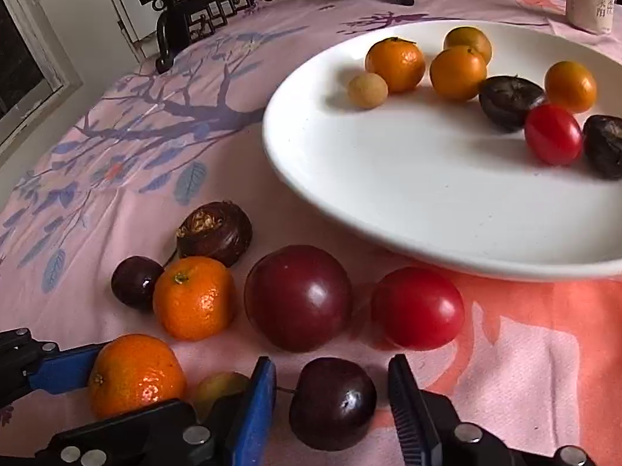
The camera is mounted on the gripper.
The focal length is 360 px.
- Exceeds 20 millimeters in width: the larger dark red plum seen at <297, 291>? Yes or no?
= yes
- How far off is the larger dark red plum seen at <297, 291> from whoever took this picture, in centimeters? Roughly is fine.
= 12
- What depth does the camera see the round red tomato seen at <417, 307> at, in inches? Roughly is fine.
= 4
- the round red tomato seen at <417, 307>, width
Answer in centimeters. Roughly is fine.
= 3
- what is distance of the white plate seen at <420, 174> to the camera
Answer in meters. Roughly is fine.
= 0.17
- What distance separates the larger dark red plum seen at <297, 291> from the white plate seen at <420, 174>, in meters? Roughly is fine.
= 0.09
